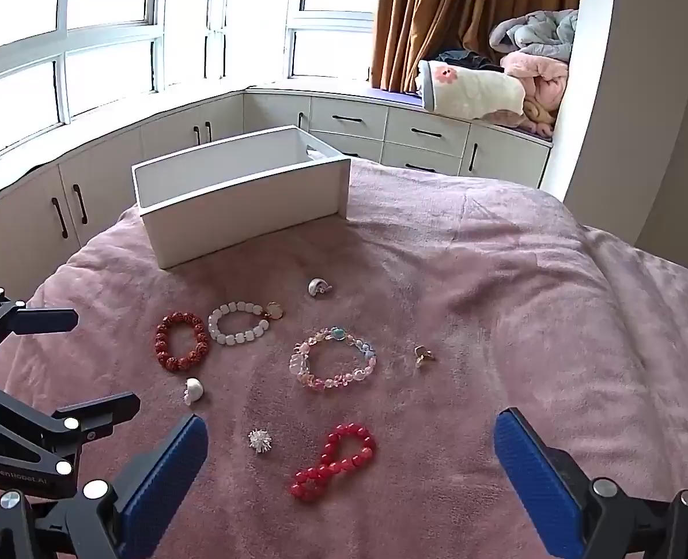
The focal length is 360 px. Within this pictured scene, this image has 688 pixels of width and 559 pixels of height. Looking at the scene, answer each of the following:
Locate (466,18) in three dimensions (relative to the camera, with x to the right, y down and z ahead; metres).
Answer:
(0.612, -1.370, 1.385)

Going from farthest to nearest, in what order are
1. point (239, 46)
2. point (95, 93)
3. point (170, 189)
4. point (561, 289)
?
point (239, 46) > point (95, 93) > point (170, 189) > point (561, 289)

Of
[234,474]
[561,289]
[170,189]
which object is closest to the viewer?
[234,474]

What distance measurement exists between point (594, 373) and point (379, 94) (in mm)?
1578

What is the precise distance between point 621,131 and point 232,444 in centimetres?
137.5

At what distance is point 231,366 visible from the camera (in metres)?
0.32

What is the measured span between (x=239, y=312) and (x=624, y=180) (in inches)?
52.27

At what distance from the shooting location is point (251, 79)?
192.7cm

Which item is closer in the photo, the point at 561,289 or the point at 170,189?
the point at 561,289

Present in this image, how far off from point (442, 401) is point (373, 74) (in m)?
1.94

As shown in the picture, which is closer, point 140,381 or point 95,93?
point 140,381

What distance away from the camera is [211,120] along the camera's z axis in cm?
136.7

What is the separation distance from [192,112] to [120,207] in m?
0.50

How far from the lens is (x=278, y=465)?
252mm

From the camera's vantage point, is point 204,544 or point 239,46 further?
point 239,46

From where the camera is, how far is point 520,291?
390mm

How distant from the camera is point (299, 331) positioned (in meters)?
0.36

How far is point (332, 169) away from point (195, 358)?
1.024ft

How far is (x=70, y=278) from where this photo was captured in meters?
0.40

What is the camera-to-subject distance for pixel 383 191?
602 mm

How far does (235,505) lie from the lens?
0.721 feet

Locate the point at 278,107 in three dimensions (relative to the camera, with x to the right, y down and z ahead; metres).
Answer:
(-0.315, -0.826, 1.533)

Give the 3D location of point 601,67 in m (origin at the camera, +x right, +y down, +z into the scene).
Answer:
(0.832, -0.729, 0.777)
